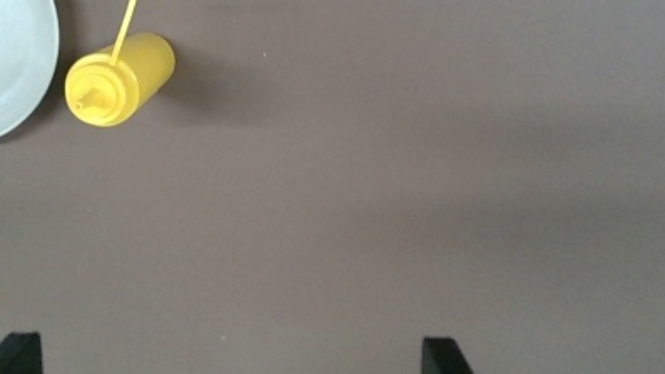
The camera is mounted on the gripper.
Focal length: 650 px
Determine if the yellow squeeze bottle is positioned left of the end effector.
yes
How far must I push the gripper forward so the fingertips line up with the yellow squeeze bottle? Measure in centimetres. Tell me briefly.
The approach-axis offset between the TCP and the yellow squeeze bottle is 24.0cm.
